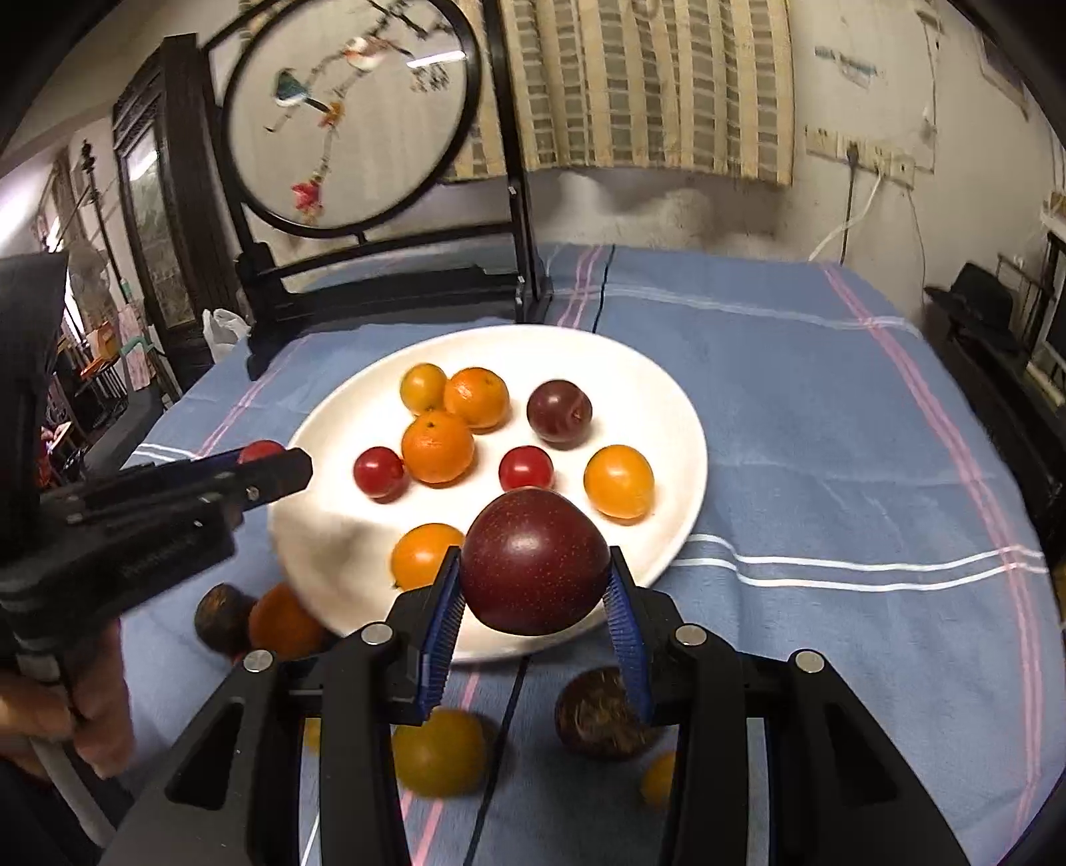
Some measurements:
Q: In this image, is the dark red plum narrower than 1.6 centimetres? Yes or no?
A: No.
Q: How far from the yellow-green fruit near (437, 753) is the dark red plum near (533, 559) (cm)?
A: 9.0
